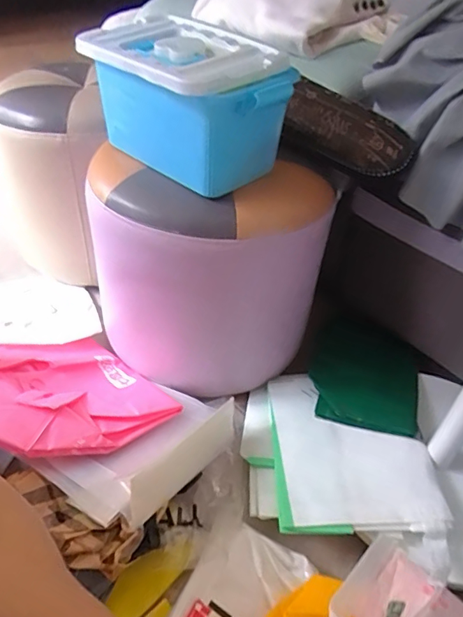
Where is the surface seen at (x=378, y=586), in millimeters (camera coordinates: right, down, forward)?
(169, 319, 552)

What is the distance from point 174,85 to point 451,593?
655 mm

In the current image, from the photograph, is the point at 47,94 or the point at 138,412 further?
the point at 47,94

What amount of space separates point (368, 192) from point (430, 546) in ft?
1.69

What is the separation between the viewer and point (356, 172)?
0.65 meters

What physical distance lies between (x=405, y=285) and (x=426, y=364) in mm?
144

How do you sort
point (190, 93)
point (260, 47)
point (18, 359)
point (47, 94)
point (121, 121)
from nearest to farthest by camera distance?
point (190, 93)
point (260, 47)
point (121, 121)
point (18, 359)
point (47, 94)

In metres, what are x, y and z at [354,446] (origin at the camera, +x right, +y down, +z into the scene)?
(0.178, 0.200, 0.696)

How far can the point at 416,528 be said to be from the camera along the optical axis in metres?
0.60

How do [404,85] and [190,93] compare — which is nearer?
[190,93]

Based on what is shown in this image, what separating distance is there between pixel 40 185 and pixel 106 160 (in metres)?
0.25

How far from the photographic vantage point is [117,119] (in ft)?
2.10

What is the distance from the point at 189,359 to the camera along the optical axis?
715 mm

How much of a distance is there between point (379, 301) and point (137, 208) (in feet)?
1.55

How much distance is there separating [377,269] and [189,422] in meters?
0.41

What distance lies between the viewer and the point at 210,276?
0.62 metres

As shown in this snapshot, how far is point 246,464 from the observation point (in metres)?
0.69

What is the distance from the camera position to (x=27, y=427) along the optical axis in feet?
1.99

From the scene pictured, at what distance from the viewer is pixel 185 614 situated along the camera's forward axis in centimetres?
54.9

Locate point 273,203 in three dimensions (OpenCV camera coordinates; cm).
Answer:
(5.4, -13.4, 61.3)

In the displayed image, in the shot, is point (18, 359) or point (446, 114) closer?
point (446, 114)

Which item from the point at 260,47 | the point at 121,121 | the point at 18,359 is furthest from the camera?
the point at 18,359

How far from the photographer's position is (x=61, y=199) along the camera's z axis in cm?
88.2
